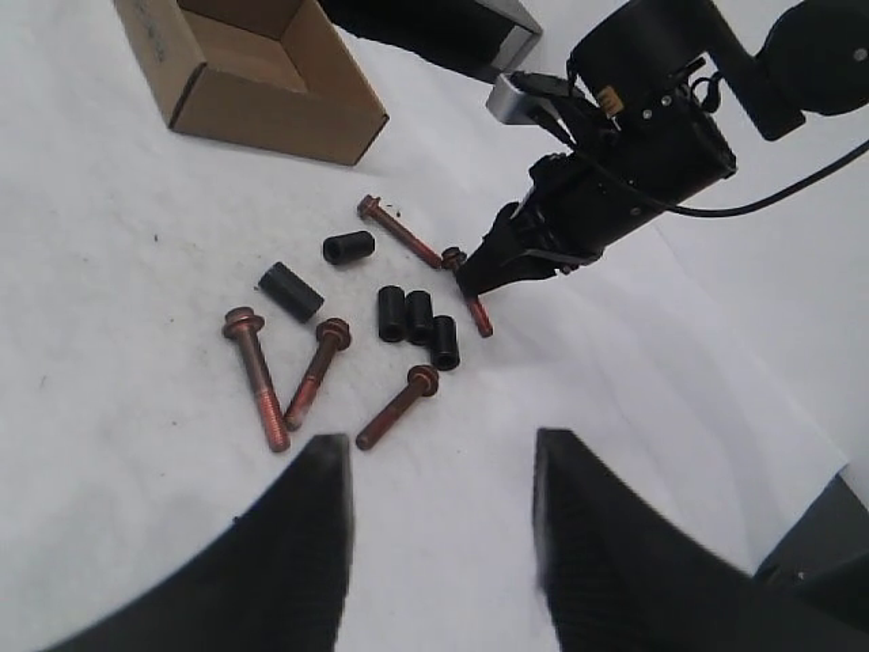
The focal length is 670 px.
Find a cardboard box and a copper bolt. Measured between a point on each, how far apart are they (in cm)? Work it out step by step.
Cardboard box: pixel (269, 95), depth ≈ 42.2 cm
Copper bolt: pixel (242, 325), depth ≈ 33.1 cm
Gap across the image ≈ 14.0 cm
Depth gap = 42.2 - 33.1 = 9.1 cm
Total distance = √(gap across the image² + depth gap²) = √(14.0² + 9.1²) = 16.7 cm
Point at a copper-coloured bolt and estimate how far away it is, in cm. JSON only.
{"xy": [333, 332], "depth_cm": 36.6}
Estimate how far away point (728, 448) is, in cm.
59.5
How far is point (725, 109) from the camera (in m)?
0.790
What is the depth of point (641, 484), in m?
0.476
